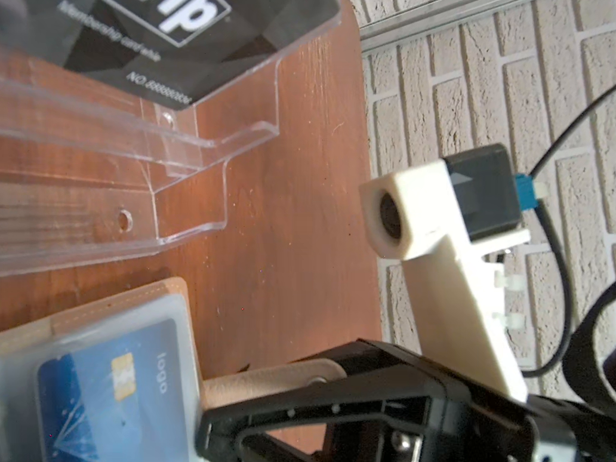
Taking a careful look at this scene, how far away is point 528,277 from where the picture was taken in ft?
2.125

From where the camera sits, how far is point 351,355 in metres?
0.177

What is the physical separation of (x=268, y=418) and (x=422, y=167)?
10.0 cm

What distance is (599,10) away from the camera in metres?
0.679

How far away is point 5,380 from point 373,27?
30.34 inches

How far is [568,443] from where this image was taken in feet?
0.425

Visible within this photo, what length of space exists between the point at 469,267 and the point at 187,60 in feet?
0.382

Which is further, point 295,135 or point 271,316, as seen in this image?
point 295,135

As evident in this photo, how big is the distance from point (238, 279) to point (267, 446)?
8.0cm

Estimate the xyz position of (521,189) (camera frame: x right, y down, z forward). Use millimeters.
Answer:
(79, -14, 177)

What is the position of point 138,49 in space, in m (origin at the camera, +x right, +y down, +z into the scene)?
(-0.039, -0.038, 0.087)

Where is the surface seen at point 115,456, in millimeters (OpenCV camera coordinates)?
(-52, 57, 96)

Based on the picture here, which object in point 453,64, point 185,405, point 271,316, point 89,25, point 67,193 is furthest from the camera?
point 453,64

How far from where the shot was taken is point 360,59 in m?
0.694

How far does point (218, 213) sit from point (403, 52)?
0.654 metres

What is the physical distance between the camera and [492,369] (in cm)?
15.6

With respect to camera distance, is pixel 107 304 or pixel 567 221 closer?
pixel 107 304

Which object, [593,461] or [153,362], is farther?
[593,461]

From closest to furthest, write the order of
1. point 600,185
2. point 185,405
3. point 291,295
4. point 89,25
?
point 89,25
point 185,405
point 291,295
point 600,185

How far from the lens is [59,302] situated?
0.099 m

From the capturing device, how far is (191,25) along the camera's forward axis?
8.8 centimetres

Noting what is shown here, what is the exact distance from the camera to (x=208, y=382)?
0.503 ft

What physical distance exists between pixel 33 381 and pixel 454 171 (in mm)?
148
